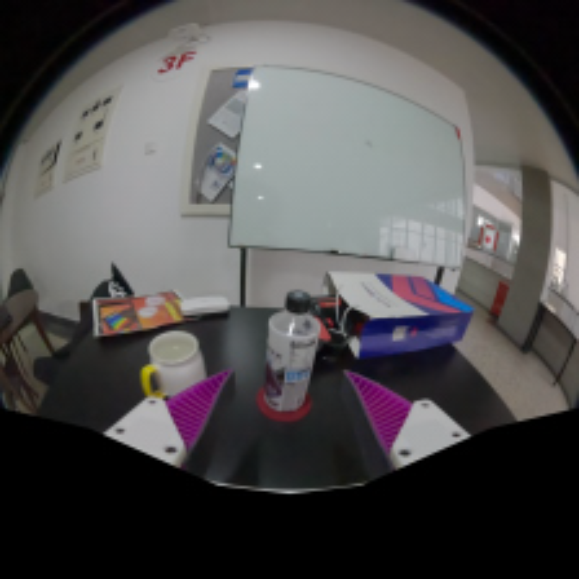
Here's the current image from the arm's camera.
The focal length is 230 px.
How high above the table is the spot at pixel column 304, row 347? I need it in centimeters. 13.8 centimeters
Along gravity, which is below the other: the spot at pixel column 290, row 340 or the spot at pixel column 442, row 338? the spot at pixel column 442, row 338
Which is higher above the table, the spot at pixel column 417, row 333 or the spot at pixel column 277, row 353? the spot at pixel column 277, row 353
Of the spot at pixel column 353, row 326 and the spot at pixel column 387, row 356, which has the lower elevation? the spot at pixel column 387, row 356
